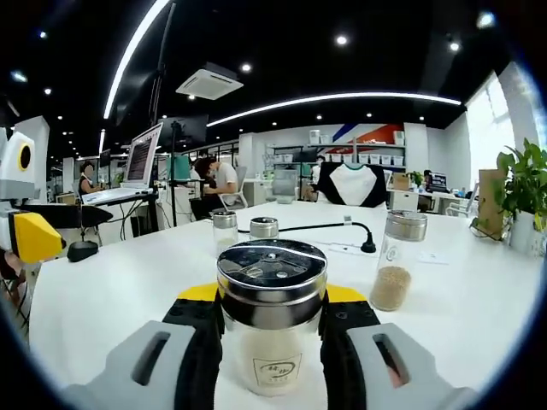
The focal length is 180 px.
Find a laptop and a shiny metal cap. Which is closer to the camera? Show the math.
Laptop: at (135, 185), depth ≈ 54.6 cm
Shiny metal cap: at (225, 219), depth ≈ 30.7 cm
Depths: 30.7 < 54.6
Closer: shiny metal cap
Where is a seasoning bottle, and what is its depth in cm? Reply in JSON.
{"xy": [405, 225], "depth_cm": 15.1}
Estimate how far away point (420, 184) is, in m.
2.051
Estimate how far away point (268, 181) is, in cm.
340.6
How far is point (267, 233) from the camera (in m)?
0.262
